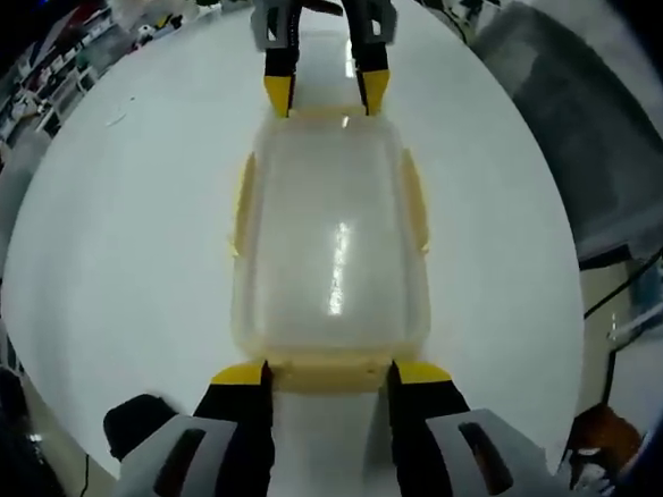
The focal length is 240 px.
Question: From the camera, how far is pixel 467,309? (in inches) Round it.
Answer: approximately 5 in

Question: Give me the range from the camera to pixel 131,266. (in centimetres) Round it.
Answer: approximately 15 cm

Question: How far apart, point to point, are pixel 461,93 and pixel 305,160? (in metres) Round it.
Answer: approximately 0.21 m

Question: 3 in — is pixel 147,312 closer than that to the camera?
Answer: no

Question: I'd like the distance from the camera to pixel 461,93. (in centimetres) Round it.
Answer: approximately 21 cm

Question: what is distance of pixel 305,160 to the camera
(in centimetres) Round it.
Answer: approximately 17 cm

